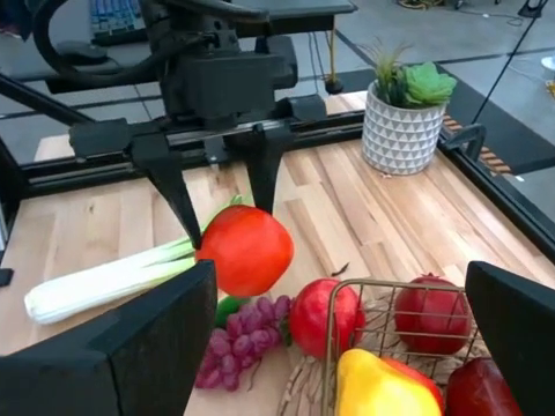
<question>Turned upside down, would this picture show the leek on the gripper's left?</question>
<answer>no</answer>
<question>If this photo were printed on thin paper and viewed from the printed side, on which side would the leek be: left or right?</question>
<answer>left</answer>
